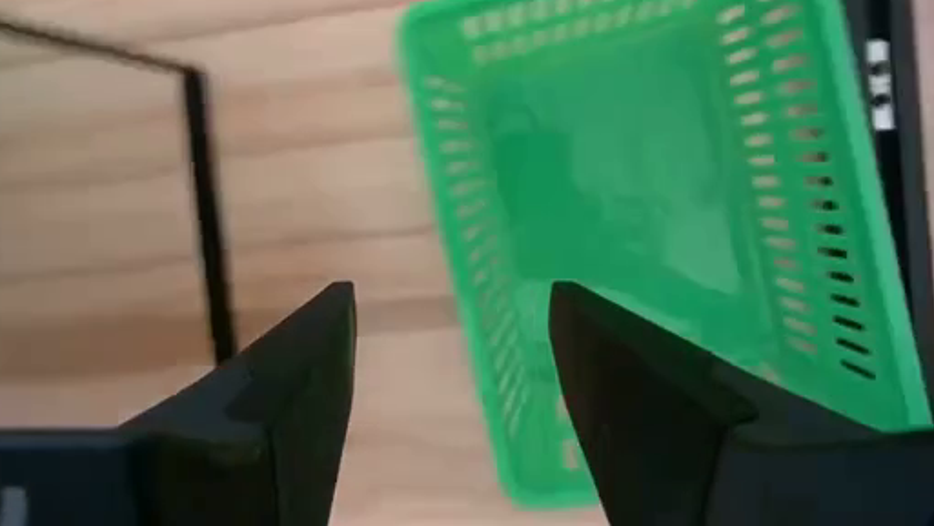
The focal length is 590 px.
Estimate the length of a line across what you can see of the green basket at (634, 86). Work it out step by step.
True span ~ 11.3 cm
Edges: (448, 253), (872, 157)
Span in pixels = sqrt((872 - 448)**2 + (253 - 157)**2) = 435 px
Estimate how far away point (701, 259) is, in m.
0.217
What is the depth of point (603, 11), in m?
0.195
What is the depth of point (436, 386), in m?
0.240
